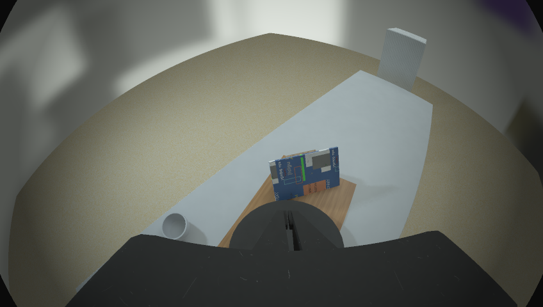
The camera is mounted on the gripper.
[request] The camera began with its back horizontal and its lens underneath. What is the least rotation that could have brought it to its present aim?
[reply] 42 degrees
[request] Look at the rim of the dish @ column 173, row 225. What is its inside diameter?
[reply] 7 cm
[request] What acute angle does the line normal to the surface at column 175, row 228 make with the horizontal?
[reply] 90 degrees
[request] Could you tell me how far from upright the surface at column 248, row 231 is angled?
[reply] 70 degrees
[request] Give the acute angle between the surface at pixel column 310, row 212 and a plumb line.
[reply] 70 degrees
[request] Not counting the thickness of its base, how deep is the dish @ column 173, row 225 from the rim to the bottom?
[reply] 3 cm
